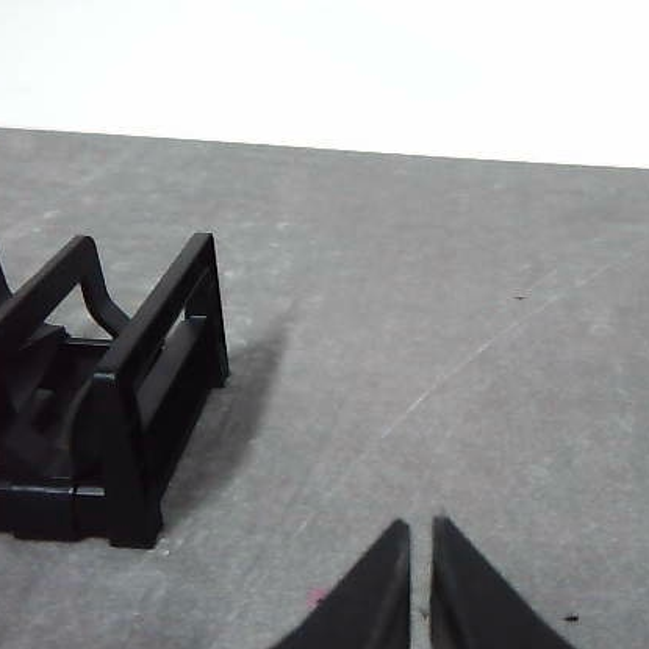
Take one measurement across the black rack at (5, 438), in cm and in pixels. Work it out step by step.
Real span: about 12.5 cm
Opposite edges: (64, 539), (68, 243)
Span in the image = sqrt((68 - 64)^2 + (539 - 243)^2) = 296 px
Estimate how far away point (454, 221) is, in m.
0.564
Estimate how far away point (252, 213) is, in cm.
55.1
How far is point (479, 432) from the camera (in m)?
0.340
